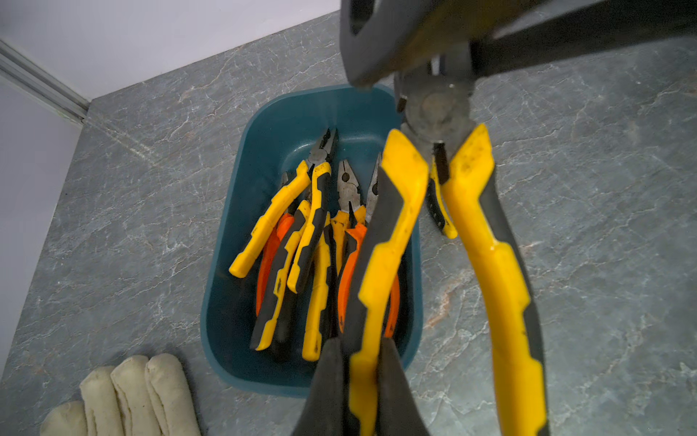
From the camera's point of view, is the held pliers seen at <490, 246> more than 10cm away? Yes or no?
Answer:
No.
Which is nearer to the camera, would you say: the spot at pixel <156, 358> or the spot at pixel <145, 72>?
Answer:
The spot at pixel <156, 358>.
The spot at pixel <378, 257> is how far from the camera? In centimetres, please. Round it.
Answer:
7cm.
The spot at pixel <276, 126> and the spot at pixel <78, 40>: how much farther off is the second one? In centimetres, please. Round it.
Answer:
12cm.
